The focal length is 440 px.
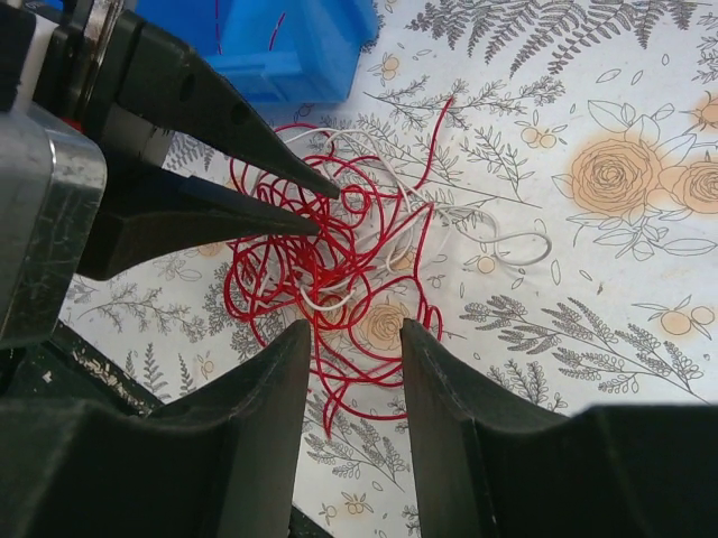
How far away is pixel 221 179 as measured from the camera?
32.1 cm

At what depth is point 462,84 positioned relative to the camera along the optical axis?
0.868 feet

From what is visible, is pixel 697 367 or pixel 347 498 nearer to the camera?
pixel 697 367

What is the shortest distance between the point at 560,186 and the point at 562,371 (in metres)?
0.095

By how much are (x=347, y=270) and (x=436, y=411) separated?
17.9 cm

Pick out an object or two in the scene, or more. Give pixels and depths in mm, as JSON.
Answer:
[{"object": "blue plastic bin", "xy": [321, 52], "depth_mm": 236}]

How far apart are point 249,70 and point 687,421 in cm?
27.5

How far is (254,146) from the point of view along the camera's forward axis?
16.2 cm

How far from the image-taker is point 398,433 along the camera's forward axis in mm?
235

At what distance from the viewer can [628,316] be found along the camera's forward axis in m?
0.206

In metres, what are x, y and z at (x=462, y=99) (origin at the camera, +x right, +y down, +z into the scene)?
(0.062, -0.105, 0.263)

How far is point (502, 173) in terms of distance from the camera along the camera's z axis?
244 millimetres

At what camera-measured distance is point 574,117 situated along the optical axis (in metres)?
0.236

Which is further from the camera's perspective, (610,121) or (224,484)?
(610,121)

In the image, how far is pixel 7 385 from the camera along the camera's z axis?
37.0cm

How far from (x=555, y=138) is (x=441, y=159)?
0.205 ft

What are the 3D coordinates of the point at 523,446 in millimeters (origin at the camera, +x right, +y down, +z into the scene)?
(17, 17, 44)

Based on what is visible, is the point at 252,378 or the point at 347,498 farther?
the point at 347,498
